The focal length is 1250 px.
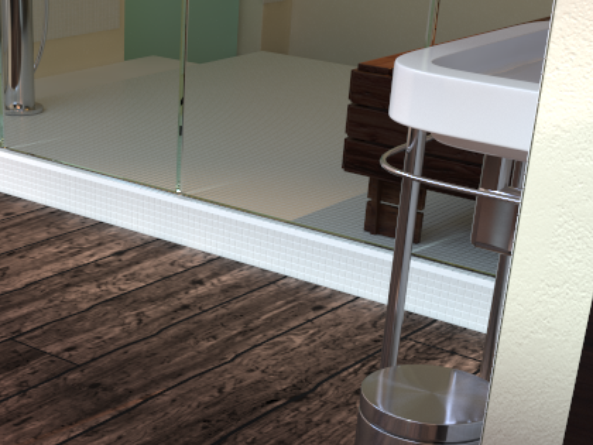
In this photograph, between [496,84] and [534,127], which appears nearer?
[534,127]

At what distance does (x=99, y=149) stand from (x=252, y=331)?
91 cm

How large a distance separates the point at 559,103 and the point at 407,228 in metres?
0.54

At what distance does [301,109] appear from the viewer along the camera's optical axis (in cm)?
305

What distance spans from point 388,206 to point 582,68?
1.47 m

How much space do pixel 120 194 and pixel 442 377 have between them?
1.66 m

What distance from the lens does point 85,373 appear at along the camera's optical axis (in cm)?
255

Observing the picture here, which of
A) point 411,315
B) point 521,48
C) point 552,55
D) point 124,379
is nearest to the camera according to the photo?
point 552,55

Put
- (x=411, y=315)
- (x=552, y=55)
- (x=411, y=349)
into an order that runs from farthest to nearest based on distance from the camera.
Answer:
1. (x=411, y=315)
2. (x=411, y=349)
3. (x=552, y=55)

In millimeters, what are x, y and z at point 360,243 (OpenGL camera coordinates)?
(153, -53, -3064)

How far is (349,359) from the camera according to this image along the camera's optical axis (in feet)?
8.89

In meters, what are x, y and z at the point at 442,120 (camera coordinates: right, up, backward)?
(0.21, 0.14, -1.83)

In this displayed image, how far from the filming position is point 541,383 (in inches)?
65.6

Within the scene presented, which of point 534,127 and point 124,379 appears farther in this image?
point 124,379

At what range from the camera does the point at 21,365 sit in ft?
8.44

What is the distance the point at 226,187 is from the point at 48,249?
1.63ft

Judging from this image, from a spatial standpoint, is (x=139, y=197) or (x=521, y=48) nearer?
(x=521, y=48)

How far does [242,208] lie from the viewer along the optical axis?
3.24 m

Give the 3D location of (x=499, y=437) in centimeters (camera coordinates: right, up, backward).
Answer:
(28, -29, -173)

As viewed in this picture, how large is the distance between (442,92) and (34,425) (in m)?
1.03

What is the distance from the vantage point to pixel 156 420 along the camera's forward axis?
2.38 m

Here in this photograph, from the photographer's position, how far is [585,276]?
5.21 feet

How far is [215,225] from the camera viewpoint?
3.27 meters
